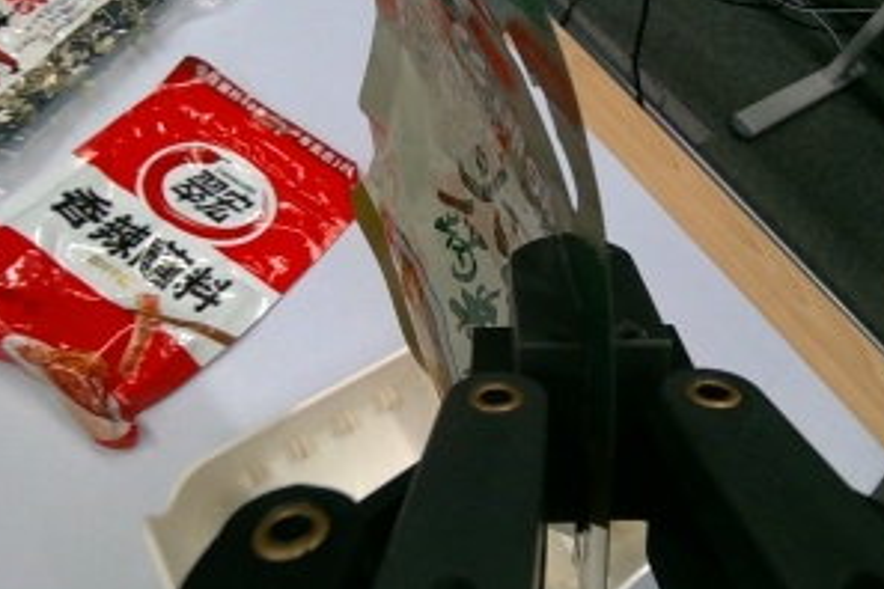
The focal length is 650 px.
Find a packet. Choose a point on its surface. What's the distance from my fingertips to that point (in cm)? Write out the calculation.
Where the fingertips would meet: pixel (562, 281), depth ≈ 11.2 cm
Packet: pixel (123, 266), depth ≈ 35.5 cm
Forward = object depth - fingertip depth = 35.5 - 11.2 = 24.3 cm
Right of the fingertips ≈ -22.3 cm
Down from the fingertips ≈ 0.6 cm
Distance = √(forward² + right² + down²) = √(24.3² + (-22.3)² + 0.6²) = 33.0 cm
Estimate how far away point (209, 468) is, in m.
0.282
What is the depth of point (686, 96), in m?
1.564
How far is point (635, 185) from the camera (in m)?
0.484
